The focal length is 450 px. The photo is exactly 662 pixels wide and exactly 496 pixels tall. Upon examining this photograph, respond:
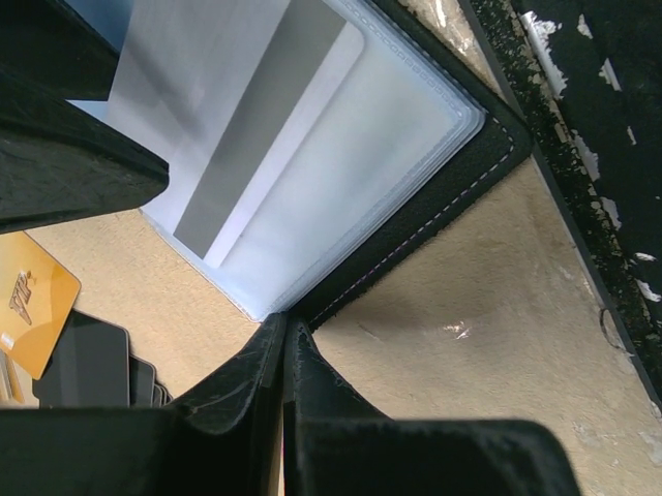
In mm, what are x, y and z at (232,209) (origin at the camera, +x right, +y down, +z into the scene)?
(-29, -11, 130)

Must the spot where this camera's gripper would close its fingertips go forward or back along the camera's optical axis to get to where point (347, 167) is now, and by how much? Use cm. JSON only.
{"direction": "back", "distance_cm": 3.5}

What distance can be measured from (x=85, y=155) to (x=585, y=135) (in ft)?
0.331

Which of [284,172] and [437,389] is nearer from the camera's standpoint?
[284,172]

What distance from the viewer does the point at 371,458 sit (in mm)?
31

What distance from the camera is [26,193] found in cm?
8.6

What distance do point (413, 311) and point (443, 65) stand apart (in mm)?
69

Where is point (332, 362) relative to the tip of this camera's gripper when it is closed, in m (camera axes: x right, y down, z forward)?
(0.015, 0.015, 0.009)

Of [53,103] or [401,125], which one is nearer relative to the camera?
[53,103]

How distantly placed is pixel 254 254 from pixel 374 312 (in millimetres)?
41

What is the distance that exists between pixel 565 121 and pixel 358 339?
8.7 centimetres

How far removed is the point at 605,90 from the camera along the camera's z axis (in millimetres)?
88

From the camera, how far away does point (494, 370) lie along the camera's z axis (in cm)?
13.2

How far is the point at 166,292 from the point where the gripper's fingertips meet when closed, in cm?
6.1

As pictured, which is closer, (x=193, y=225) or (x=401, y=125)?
(x=401, y=125)

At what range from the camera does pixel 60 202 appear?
0.093 meters

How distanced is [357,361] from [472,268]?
0.054m

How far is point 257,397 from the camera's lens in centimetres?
7.9

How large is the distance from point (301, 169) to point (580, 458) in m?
0.118

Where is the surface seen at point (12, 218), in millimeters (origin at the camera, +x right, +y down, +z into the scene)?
(-68, -6, 91)

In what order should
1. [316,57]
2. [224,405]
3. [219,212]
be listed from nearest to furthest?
[224,405] → [316,57] → [219,212]

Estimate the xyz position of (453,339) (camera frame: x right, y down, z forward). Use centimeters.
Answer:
(3.6, 2.7, 13.2)

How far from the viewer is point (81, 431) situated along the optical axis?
1.24 inches

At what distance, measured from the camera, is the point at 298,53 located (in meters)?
0.101

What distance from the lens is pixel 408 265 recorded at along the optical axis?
127 millimetres

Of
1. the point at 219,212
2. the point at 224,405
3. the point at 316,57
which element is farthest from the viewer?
the point at 219,212

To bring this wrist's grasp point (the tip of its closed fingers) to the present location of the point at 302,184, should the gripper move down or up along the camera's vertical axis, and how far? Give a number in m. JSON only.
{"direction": "up", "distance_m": 0.043}
